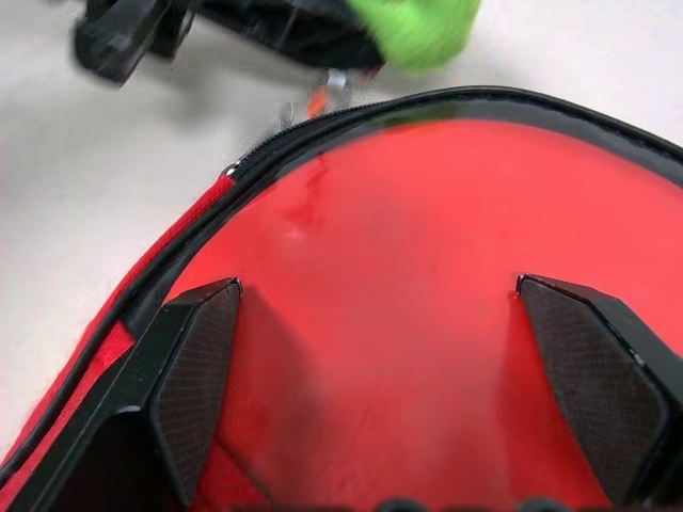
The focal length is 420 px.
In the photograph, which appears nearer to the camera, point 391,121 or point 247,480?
point 247,480

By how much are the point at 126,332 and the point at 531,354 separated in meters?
0.100

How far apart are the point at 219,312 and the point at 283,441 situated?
0.098ft

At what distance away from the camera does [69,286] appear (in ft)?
0.433

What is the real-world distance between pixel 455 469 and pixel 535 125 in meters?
0.115

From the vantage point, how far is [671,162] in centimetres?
14.1

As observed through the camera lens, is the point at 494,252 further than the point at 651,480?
Yes

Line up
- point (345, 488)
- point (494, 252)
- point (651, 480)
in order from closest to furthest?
point (651, 480) < point (345, 488) < point (494, 252)

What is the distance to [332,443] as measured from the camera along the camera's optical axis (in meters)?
0.087

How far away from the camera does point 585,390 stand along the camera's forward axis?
7.5 centimetres

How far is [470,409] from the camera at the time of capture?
3.53 inches

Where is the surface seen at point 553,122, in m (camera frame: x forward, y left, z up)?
(0.148, -0.077, 0.048)

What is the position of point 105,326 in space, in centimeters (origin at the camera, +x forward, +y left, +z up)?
(10.8, 5.9, -1.8)

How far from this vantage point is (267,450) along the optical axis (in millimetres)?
85

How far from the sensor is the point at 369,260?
11.3cm

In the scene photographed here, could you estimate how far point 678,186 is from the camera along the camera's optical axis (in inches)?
4.98

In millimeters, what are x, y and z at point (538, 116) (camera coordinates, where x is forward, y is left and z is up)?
(144, -70, 48)

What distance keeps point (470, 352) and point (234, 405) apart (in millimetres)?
54

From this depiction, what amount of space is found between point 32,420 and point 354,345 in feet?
0.258

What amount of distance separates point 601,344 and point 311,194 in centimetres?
8.0

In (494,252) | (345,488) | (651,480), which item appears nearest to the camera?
(651,480)

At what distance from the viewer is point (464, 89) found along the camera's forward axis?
0.146 m

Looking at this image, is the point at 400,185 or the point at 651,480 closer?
the point at 651,480
